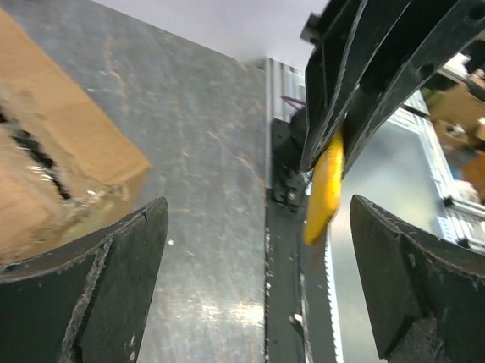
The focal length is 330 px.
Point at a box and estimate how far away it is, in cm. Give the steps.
Position in the image: (452, 136)
Edges: (444, 121), (458, 149)
Size in the image = sqrt((458 - 444)**2 + (149 - 121)**2) = 31 px
Real size ~ 25.3 cm
Depth = focal length * real size / size in the image = 330 * 25.3 / 31 = 269.3 cm
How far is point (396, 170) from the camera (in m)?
0.83
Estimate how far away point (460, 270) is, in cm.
6.7
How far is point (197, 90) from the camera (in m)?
0.66
